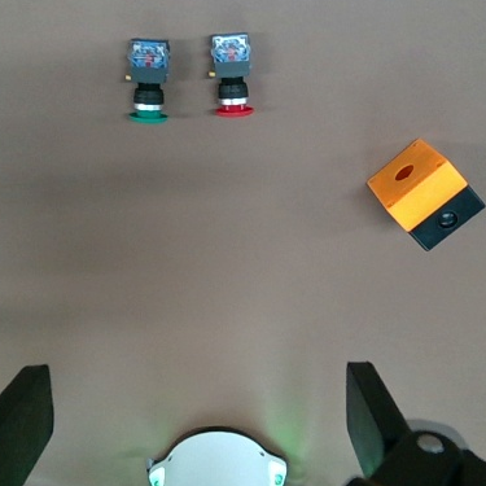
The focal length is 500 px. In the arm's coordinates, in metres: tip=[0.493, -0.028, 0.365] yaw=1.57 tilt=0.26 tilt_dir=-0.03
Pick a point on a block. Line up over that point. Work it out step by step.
Block: pixel (420, 188)
Spot straight below the gripper: (219, 120)
Gap right in the image ≈ 0.187 m
Gap up in the image ≈ -0.056 m
Image right, in the arm's axes = (cos(yaw), sin(yaw)) = (cos(1.57), sin(1.57)) = (0.001, 1.000)
Image up, in the arm's axes = (-sin(yaw), cos(yaw)) = (-1.000, 0.001)
Move = gap right * image right + gap up * image up = 0.187 * (0.001, 1.000) + (-0.056) * (-1.000, 0.001) = (0.056, 0.187) m
Goal = tip + move = (0.493, -0.028) + (0.056, 0.187) = (0.549, 0.159) m
Distance to move = sqrt(0.056^2 + 0.187^2) = 0.195 m
Lined up to begin with (within 0.02 m)? 0.195 >= 0.02, so no
